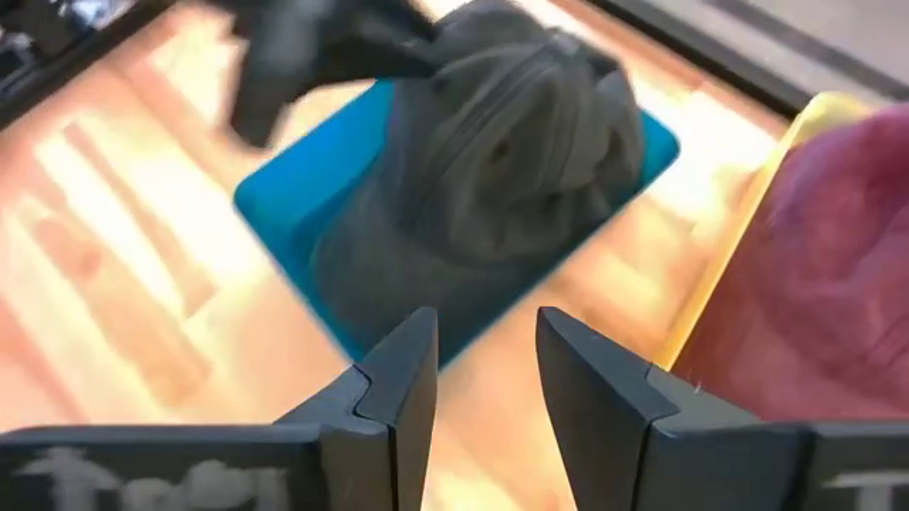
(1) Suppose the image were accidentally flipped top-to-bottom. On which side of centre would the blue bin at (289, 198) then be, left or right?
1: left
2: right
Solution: 1
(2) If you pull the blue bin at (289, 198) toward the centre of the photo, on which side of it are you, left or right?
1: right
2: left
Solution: 1
